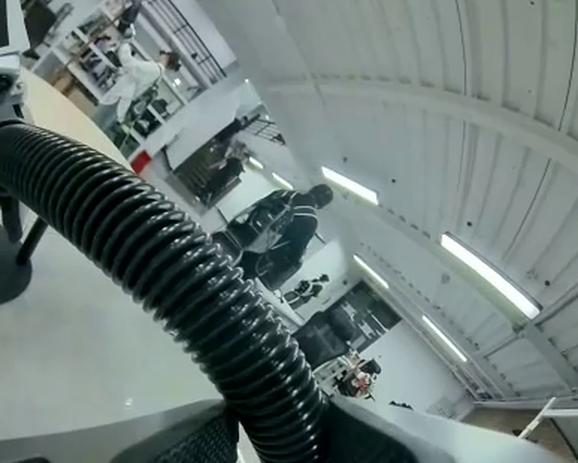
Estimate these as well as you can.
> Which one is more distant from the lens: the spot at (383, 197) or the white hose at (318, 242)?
Can't see any white hose.
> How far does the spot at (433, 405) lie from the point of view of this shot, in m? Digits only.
3.6
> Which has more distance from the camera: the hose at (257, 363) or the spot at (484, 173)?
spot at (484, 173)
